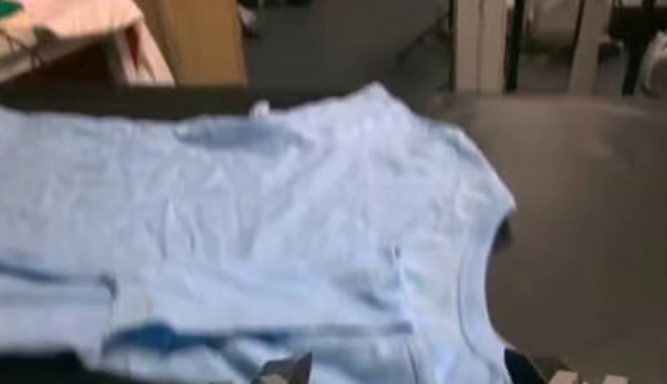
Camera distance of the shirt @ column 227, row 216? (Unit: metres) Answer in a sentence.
Along the camera's viewing axis, the shirt @ column 227, row 216 is 0.406m out.

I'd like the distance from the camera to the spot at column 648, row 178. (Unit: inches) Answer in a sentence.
The spot at column 648, row 178 sits 15.8in from the camera.

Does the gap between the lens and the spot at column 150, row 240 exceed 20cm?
Yes.

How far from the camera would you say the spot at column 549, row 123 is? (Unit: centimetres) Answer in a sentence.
The spot at column 549, row 123 is at a depth of 50.4cm.

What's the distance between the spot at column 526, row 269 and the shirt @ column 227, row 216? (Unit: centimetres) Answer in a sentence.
The 3D distance between the spot at column 526, row 269 and the shirt @ column 227, row 216 comes to 22.3cm.

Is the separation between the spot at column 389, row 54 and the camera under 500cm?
Yes.

